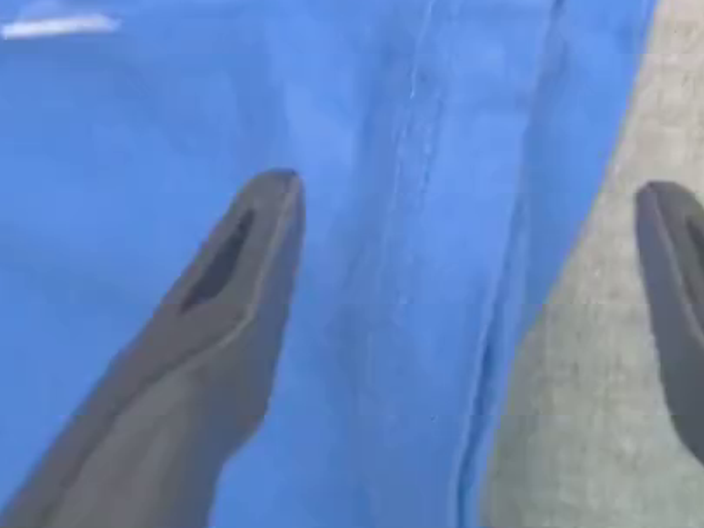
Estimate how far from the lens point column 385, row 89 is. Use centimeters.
13.0 centimeters
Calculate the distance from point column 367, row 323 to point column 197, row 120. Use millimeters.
47 millimeters
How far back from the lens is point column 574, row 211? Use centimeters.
12.3 centimeters
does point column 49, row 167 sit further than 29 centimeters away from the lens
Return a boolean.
false
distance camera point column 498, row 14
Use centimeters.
12.4 centimeters
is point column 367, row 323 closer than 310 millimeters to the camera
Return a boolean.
true
